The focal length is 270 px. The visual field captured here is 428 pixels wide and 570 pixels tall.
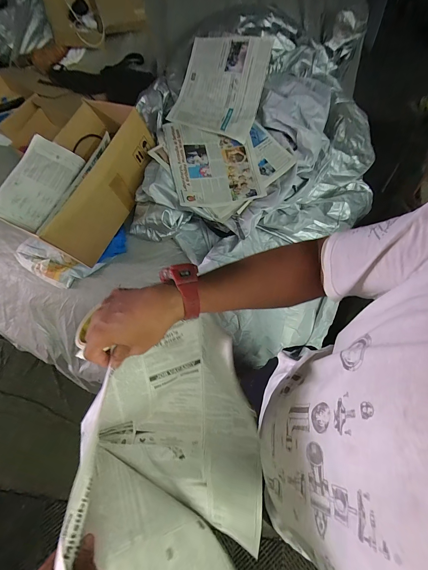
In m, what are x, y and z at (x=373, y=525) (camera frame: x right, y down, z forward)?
(0.127, 0.191, 0.218)

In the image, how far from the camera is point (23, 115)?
1071mm

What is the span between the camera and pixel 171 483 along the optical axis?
0.62m

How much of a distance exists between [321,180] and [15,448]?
5.726 feet

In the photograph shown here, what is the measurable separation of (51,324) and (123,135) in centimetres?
68.2

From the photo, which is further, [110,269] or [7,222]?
[110,269]

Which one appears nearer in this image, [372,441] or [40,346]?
[372,441]

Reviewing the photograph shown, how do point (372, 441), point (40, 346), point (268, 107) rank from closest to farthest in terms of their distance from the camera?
point (372, 441) → point (268, 107) → point (40, 346)

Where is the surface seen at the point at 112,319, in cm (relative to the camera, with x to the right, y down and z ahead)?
(-12.6, 4.3, 34.1)

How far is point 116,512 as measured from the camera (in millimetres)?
470

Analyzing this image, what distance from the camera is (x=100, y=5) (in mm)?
1223

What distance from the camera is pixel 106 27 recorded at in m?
1.30

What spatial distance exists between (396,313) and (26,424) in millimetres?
1650

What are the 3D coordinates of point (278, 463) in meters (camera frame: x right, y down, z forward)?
(0.090, 0.247, 0.379)

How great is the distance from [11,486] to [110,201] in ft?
4.39

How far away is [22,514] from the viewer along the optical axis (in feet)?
3.77

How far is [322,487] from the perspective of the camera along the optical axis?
11.48 inches

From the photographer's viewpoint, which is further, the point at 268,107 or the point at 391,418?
the point at 268,107

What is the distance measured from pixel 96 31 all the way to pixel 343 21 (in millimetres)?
1098

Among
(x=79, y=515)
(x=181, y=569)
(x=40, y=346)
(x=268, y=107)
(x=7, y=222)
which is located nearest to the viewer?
(x=79, y=515)

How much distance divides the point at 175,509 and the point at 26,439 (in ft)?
3.64

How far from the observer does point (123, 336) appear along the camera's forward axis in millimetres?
338

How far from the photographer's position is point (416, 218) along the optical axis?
25.8cm
